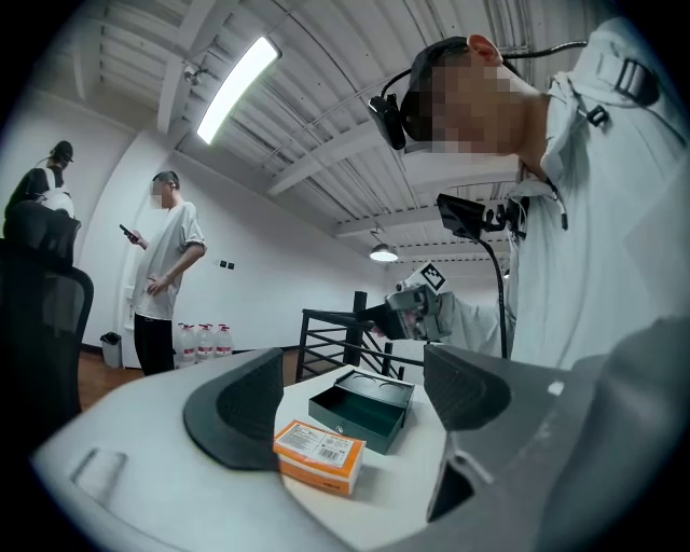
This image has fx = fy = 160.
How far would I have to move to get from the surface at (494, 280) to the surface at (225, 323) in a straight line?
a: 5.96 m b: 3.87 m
a
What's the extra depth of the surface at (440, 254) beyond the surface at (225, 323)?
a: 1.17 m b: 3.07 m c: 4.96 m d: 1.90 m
d
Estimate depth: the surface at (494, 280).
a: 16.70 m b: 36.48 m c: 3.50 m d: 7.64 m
c
